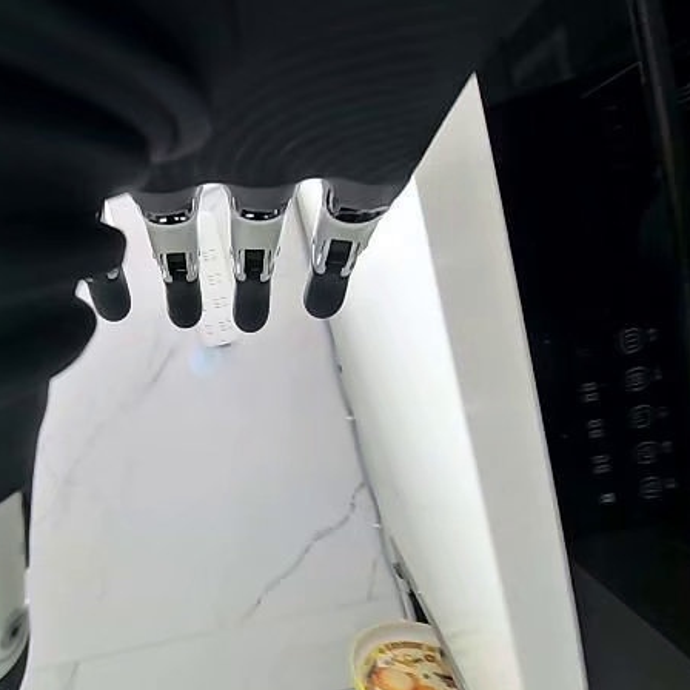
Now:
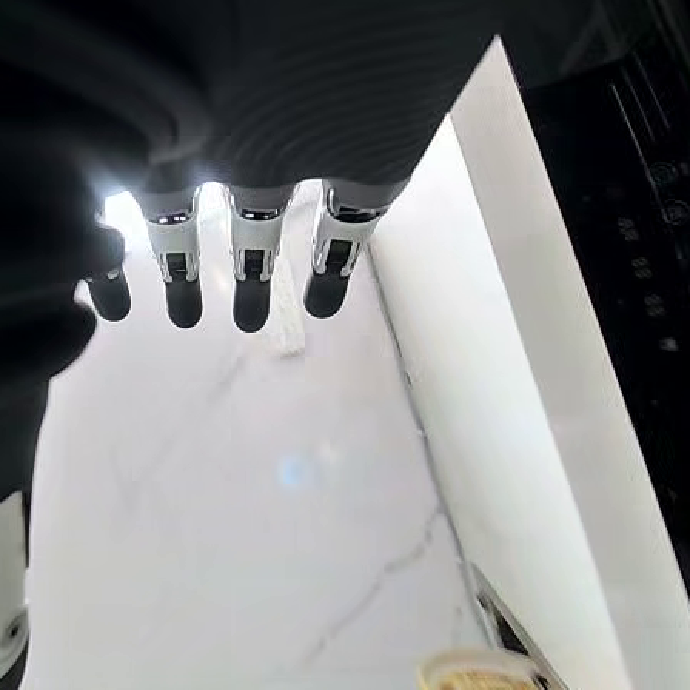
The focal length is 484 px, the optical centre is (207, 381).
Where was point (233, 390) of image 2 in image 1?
[169, 390]
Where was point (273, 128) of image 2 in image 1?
on the gripper
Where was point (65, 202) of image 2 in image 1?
on the gripper
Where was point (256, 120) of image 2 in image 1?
on the gripper
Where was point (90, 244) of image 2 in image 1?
on the gripper
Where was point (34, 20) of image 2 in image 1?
on the gripper
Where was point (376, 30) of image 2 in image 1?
on the gripper
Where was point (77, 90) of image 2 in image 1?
on the gripper
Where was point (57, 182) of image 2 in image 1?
on the gripper
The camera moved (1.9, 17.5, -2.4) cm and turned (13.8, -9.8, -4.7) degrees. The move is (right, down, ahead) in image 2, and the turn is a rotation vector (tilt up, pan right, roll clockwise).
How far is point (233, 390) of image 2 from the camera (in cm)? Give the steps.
In image 1: (169, 390)
Lens distortion: small
Corrected for the turn = (169, 390) rotated by (-13.8, 9.8, 4.7) degrees = (247, 510)
Parallax in y = 510 - 390 = 120 px
Pixels from centre = 510 - 381 = 129 px
Depth = (focal length * move down - pixels from centre * move ahead) / parallax = (484 * 17.5 - 129 * (-2.4)) / 120 = (8470 - (-309.6)) / 120 = 8779.6 / 120 = 73.2 cm
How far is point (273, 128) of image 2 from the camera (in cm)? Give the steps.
In image 1: it moves with the camera, so can't triangulate
Depth by eye ≈ 8.3 cm
